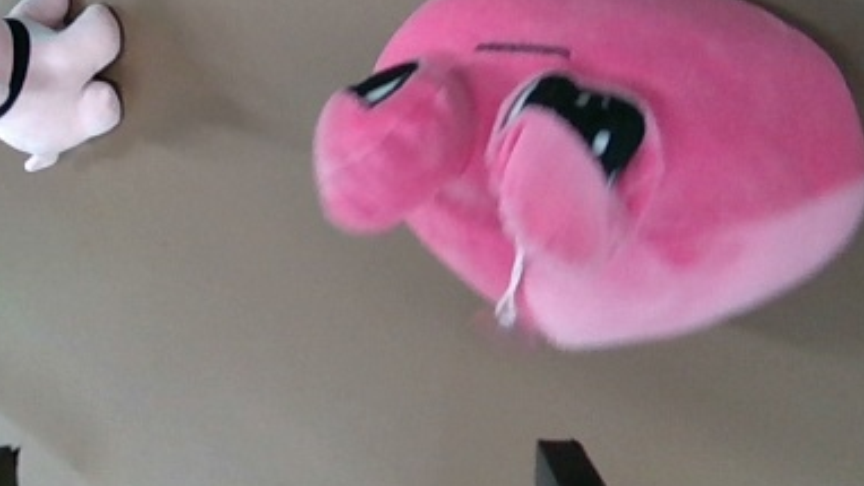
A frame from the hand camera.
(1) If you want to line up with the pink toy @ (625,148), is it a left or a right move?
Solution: right
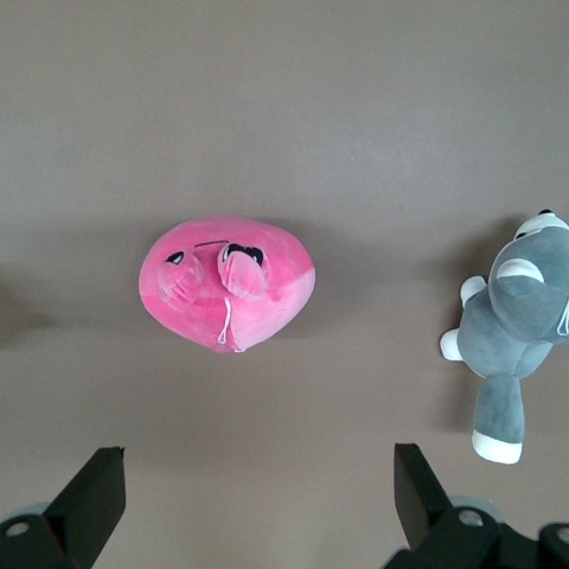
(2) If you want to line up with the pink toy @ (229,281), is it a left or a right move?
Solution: left
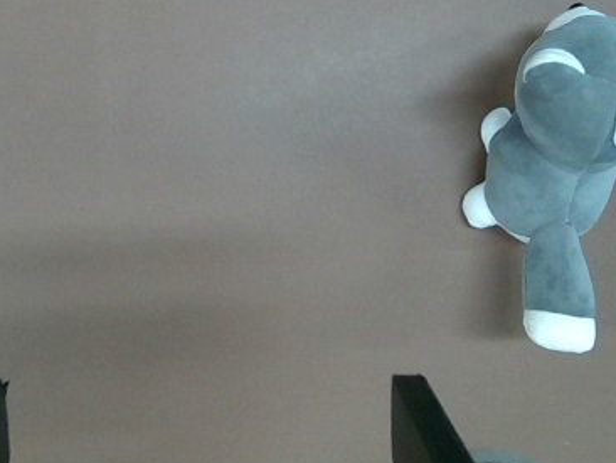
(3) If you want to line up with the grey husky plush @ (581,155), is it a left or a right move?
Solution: right
